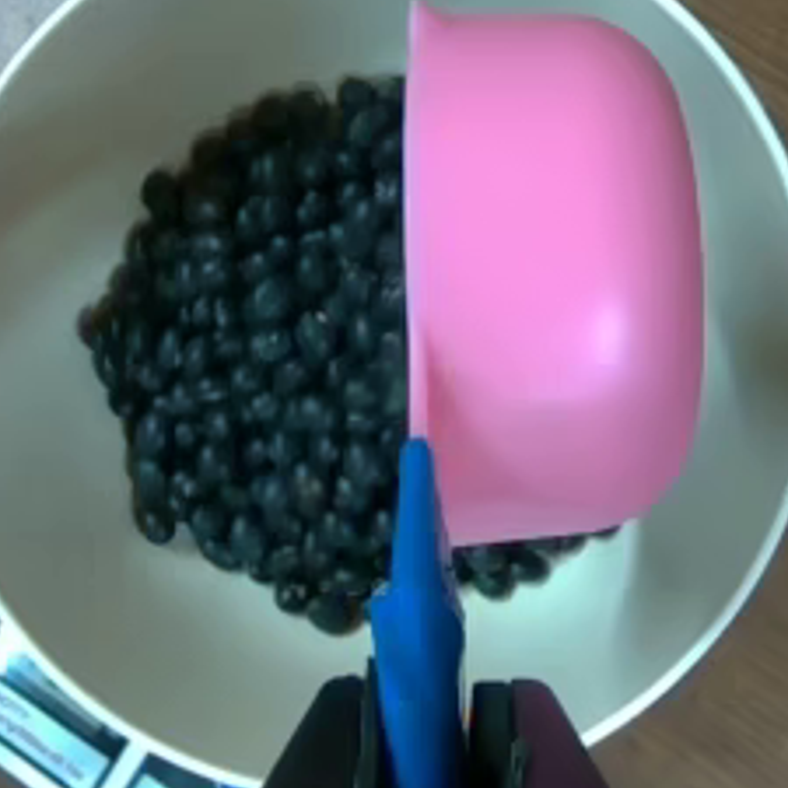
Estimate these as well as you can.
Question: Estimate the pink scoop at [551, 239]'s real width, not how big it looks in the image.
A: 3.6 cm
B: 7.5 cm
Answer: A

Question: What is the longest dimension of the pink scoop at [551, 239]?
A: 14.1 cm
B: 6.5 cm
Answer: B

Question: From where the camera stands, is the pink scoop at [551, 239] or the white bowl at [257, 5] closer?
A: the pink scoop
B: the white bowl
Answer: A

